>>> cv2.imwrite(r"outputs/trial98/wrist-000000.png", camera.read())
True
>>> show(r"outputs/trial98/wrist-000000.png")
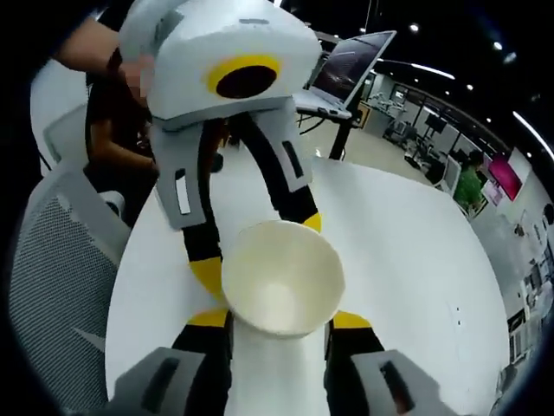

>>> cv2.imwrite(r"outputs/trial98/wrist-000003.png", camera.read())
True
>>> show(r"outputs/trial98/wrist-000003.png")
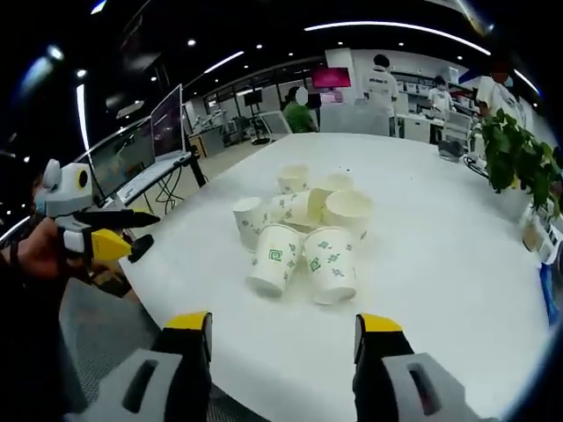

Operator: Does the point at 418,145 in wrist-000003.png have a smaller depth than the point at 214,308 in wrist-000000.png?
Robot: no
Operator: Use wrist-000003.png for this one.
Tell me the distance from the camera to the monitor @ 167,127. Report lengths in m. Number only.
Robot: 0.499
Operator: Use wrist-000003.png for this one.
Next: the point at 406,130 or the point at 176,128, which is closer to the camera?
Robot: point at 176,128
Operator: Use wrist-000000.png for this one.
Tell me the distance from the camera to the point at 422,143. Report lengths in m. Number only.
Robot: 3.184
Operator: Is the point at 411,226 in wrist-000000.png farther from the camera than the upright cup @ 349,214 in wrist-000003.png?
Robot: yes
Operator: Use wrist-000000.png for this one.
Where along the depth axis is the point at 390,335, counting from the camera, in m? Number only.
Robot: 0.179
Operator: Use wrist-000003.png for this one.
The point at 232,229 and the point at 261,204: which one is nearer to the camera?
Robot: point at 261,204
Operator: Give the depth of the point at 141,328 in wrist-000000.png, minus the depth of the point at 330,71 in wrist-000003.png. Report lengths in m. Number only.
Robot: -1.857
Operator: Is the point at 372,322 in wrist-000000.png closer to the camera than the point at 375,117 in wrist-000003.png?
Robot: yes
